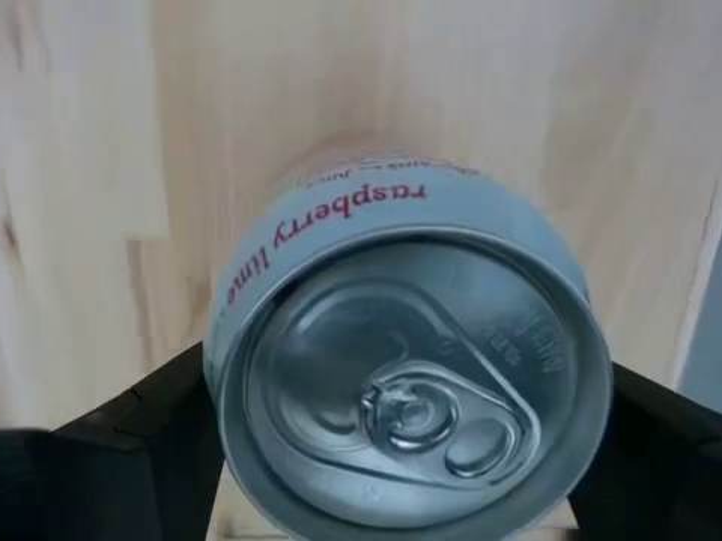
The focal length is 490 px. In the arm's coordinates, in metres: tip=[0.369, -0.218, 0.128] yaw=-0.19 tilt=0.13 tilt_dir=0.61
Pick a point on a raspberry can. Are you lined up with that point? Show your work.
Raspberry can: at (405, 374)
Going straight down, the gripper lands at: (391, 355)
Error right in the picture ≈ -0.004 m
Error up in the picture ≈ 0.011 m (as if seen from straight overhead; perspective puts the point's pixel below the landing spot)
Picture right, in the arm's axes = (cos(yaw), sin(yaw)) = (cos(-0.19), sin(-0.19)) = (0.982, -0.189)
Picture up, in the arm's axes = (-sin(yaw), cos(yaw)) = (0.189, 0.982)
Move = error right × picture right + error up × picture up = -0.004 × (0.982, -0.189) + 0.011 × (0.189, 0.982) = (-0.002, 0.012) m
Goal = tip + move = (0.369, -0.218) + (-0.002, 0.012) = (0.367, -0.206) m
Distance to move = √((-0.002)² + 0.012²) = 0.012 m
Lined up (within 0.02 m)? 0.012 < 0.02, so yes
